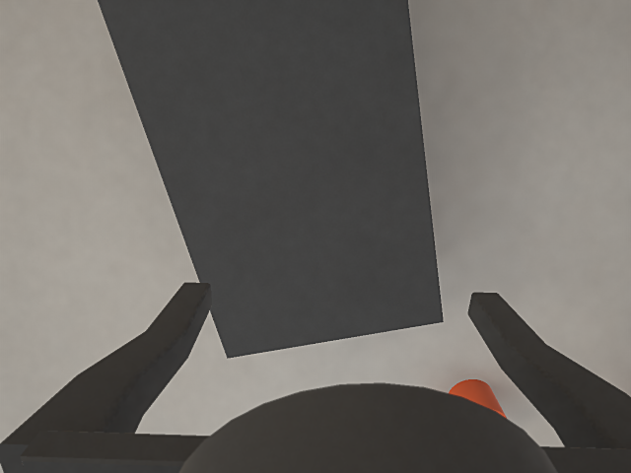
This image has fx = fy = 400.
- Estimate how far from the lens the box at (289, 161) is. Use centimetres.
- That's 16.3 centimeters.
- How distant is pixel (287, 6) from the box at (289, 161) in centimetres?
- It's about 5.5 centimeters.
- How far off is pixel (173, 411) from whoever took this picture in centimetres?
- Pixel (173, 411) sits about 28.6 centimeters away.
